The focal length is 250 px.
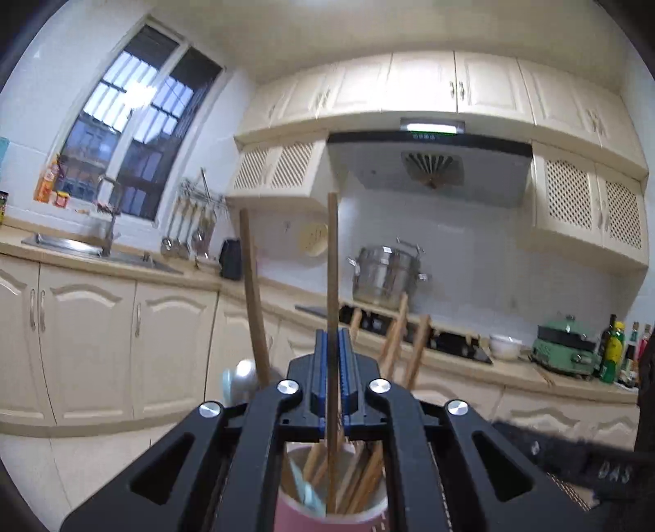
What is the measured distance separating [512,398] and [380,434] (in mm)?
756

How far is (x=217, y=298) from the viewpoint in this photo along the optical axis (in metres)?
1.13

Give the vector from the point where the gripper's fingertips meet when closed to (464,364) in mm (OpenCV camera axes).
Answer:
(393, 227, 494)

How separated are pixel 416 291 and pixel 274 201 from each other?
1.00 meters

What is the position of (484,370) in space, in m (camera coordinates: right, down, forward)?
(0.444, 0.277, 0.586)

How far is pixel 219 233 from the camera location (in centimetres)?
168.5

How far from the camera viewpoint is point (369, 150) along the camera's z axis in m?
1.04

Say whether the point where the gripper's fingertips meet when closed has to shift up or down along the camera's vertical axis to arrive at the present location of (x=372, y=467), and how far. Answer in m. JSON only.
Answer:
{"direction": "down", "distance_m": 0.096}

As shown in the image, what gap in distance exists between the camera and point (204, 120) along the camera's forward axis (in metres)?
1.34

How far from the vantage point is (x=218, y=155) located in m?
1.52

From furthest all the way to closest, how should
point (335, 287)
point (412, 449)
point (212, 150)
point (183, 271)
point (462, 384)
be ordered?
point (212, 150), point (183, 271), point (462, 384), point (335, 287), point (412, 449)

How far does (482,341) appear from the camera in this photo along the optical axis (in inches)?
35.33

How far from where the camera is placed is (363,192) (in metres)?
1.50

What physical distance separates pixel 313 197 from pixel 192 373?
3.661ft

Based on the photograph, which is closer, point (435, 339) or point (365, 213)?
point (435, 339)

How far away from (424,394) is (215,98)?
2077mm

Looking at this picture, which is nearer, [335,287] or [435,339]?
[335,287]

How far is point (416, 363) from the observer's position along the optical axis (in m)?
0.16

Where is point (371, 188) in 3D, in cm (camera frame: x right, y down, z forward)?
(25.7, -52.8, 147.7)

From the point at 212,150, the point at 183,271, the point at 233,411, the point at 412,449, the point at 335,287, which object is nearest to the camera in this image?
the point at 412,449

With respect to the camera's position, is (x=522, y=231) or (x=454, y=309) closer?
(x=522, y=231)

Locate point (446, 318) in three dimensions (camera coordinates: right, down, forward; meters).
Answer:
(0.593, 0.224, 1.172)

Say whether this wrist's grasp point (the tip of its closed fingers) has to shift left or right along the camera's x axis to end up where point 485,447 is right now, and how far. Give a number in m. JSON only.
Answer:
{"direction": "right", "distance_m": 0.046}

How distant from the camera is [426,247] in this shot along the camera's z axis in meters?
1.28

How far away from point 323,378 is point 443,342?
0.95 m

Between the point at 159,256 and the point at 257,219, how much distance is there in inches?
32.35

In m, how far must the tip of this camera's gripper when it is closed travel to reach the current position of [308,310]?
0.87
